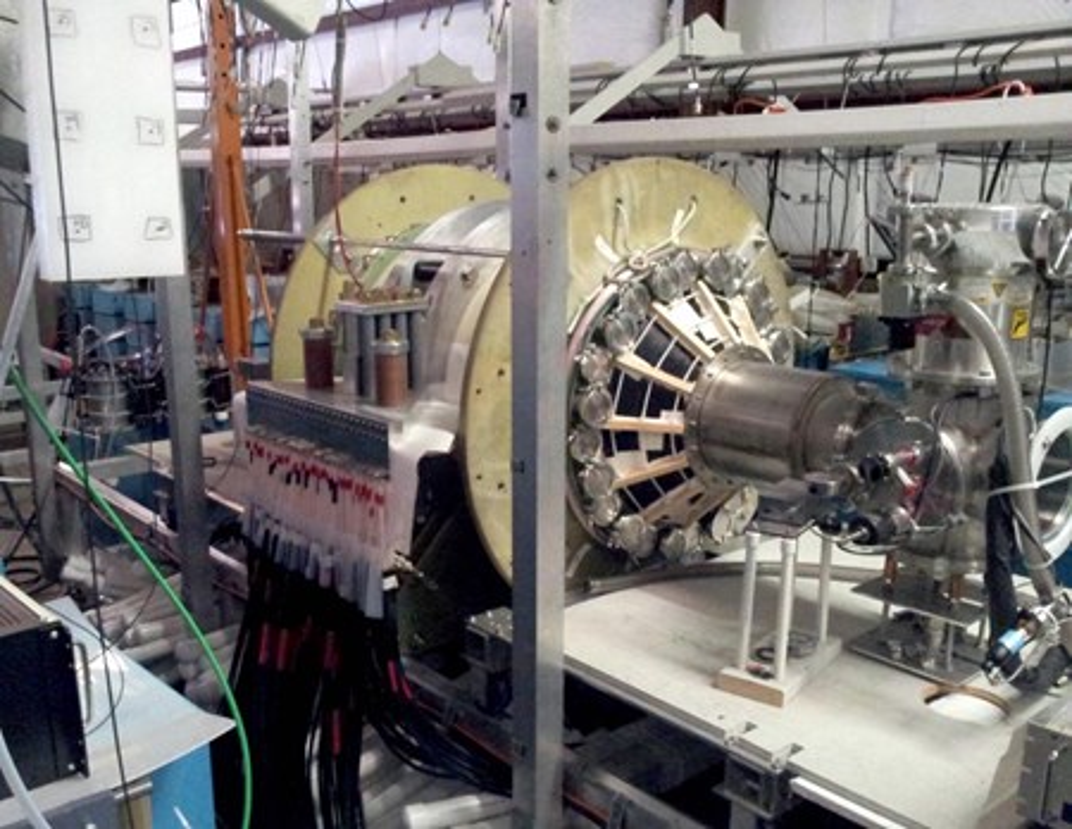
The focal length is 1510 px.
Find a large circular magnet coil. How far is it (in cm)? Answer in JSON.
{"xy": [634, 360], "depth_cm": 342.0}
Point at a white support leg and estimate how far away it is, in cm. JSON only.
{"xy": [784, 606], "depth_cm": 305.1}
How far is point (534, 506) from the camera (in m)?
2.96
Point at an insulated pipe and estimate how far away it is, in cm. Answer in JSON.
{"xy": [1011, 432], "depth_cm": 286.6}
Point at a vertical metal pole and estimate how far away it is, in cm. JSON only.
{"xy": [187, 444], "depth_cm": 419.8}
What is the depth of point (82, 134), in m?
2.48
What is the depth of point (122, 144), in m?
2.52
